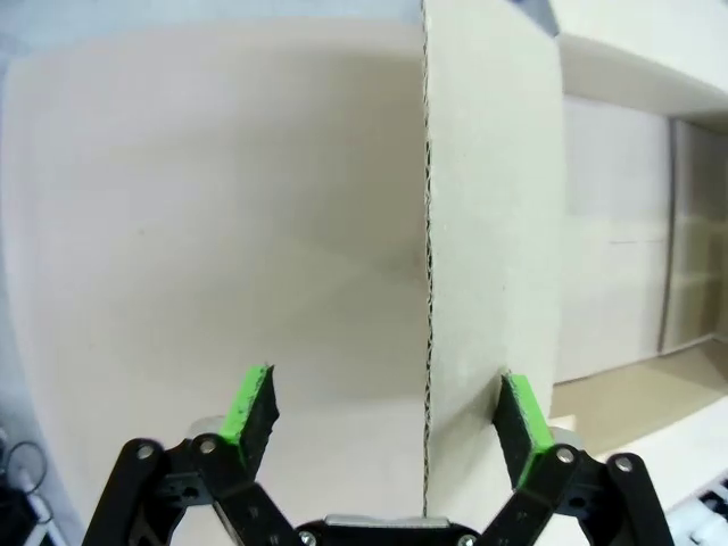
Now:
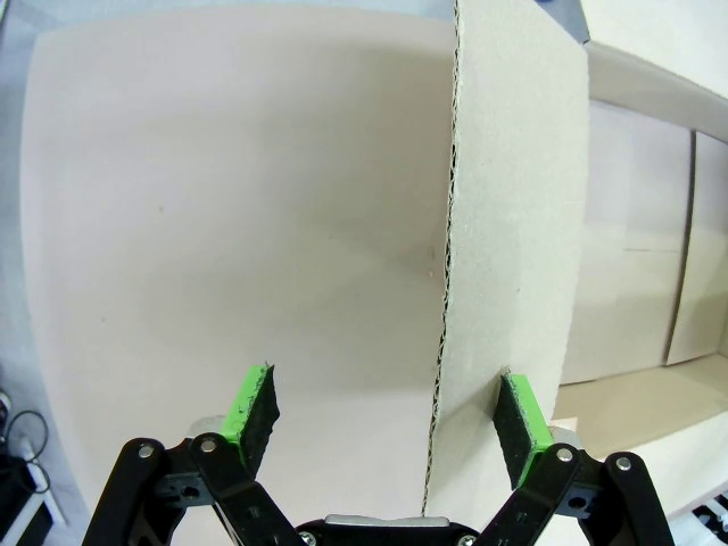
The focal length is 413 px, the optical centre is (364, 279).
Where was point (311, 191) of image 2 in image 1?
[292, 202]
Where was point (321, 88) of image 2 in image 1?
[297, 99]
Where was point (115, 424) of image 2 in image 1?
[109, 447]
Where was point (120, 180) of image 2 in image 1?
[102, 200]
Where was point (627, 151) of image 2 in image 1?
[605, 144]
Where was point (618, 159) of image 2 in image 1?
[597, 153]
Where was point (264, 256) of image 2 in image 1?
[248, 269]
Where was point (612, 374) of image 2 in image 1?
[607, 369]
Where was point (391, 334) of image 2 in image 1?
[381, 342]
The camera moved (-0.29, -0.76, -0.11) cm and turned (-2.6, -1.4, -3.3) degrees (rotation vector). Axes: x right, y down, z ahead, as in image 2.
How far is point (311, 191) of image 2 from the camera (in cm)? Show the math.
In image 1: (292, 202)
Lens distortion: small
Corrected for the turn = (292, 202) rotated by (2.6, 1.4, 3.3) degrees = (307, 179)
Shift in y = 179 - 191 = -12 px
Pixels from centre = 179 - 279 = -100 px
Depth = (focal length * move down - pixels from centre * move ahead) / shift = (413 * (-0.76) - (-100) * (-0.11)) / (-12) = (-313.88 - 11) / (-12) = -324.88 / (-12) = 27.1 cm
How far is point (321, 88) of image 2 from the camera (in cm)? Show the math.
In image 1: (297, 99)
Lens distortion: too large to triangulate
Estimated depth ≈ 25.5 cm
